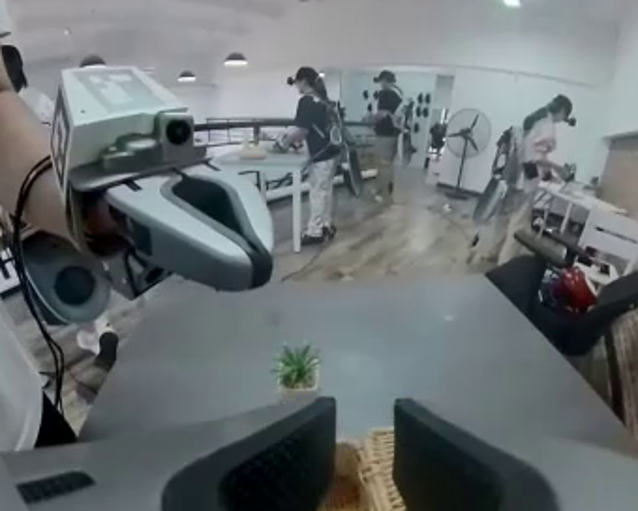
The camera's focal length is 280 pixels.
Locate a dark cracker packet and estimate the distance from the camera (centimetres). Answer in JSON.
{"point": null, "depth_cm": null}
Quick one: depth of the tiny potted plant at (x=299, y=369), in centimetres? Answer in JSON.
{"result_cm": 35.4}
